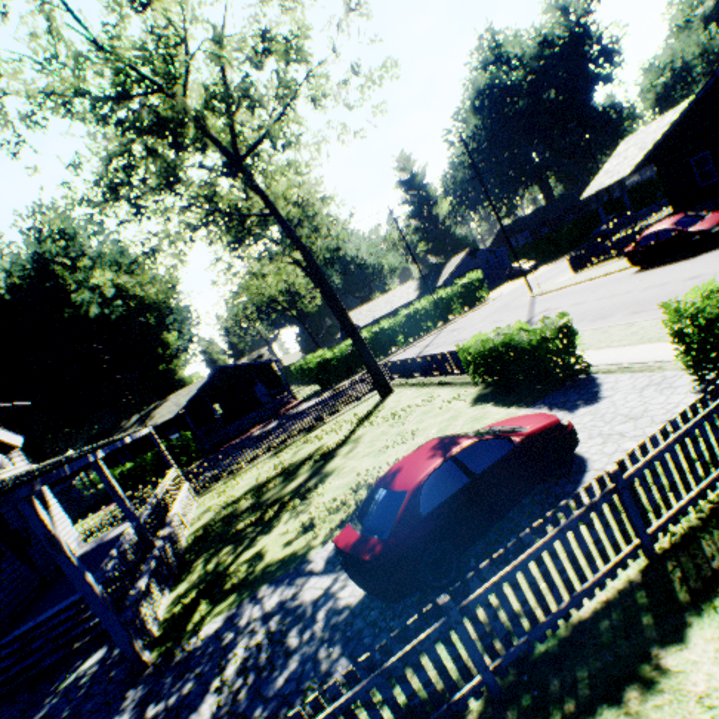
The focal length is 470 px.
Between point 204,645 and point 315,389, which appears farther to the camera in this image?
point 315,389

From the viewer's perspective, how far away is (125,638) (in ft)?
31.6

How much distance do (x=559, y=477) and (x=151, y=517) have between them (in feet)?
44.6

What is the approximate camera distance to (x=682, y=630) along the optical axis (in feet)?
14.0

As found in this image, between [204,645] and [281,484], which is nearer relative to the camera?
[204,645]

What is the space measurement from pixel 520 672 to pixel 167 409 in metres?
53.3

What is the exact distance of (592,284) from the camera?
25.6m

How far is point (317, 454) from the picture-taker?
66.8 feet

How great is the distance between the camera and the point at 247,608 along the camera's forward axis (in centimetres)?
986

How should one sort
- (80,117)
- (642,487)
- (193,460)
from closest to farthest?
1. (642,487)
2. (80,117)
3. (193,460)

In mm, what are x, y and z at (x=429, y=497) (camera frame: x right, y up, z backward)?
(1117, -2180, -7180)

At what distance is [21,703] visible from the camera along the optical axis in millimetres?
11408

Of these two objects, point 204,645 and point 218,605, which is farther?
point 218,605

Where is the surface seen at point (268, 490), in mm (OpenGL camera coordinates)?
(-3510, -5235, -18762)

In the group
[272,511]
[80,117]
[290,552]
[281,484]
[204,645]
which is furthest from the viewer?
[80,117]

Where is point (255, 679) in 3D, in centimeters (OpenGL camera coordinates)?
(-163, -509, -733)

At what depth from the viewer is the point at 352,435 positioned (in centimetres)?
2045

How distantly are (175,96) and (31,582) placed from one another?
59.1 feet

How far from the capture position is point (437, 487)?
23.9ft

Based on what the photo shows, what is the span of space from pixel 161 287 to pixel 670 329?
70.6 meters

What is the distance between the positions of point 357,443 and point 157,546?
25.3ft

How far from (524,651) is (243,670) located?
16.2ft

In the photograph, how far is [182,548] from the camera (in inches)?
676
